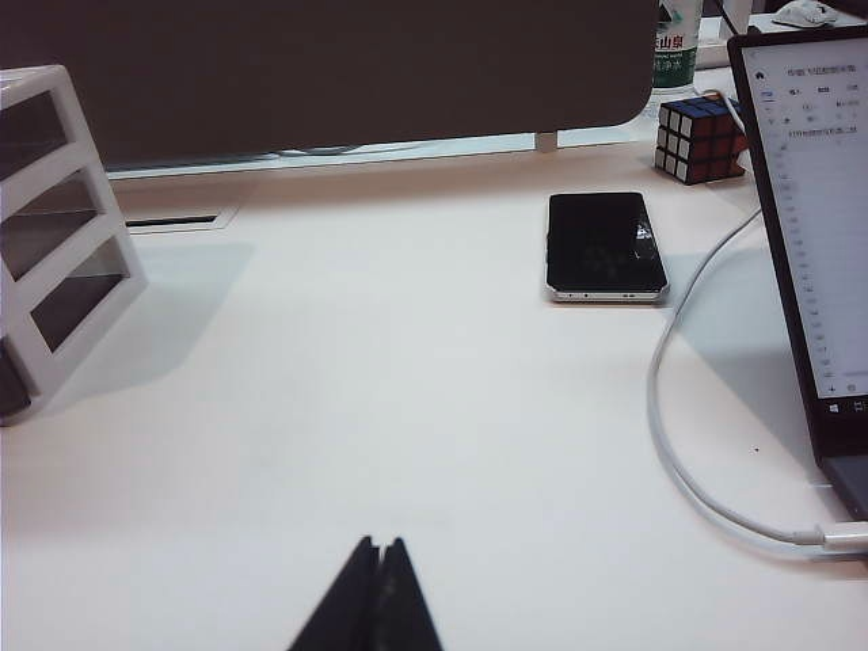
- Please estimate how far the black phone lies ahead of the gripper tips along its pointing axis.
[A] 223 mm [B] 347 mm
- B
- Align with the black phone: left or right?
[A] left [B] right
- B
